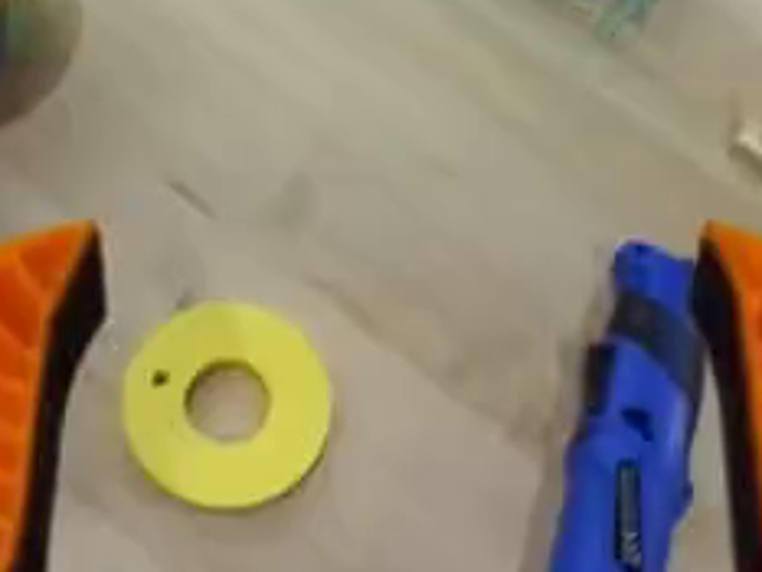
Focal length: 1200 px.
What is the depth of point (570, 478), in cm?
51.2
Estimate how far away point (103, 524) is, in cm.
49.5
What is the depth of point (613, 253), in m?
0.592
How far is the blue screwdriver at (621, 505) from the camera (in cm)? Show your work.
Real size ≈ 5.0 cm
Endpoints: (562, 496), (682, 515)
Size in pixels = √((682 - 562)² + (515 - 496)²) = 121 px
Distance = focal length × real size / size in pixels = 1200 × 5.0 / 121 = 49.6 cm
